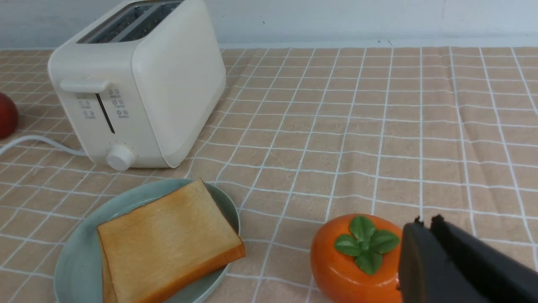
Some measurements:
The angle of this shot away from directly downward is 52 degrees.
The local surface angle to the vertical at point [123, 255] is 88 degrees.
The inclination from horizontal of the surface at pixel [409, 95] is 0 degrees.
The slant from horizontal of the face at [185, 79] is 90 degrees.
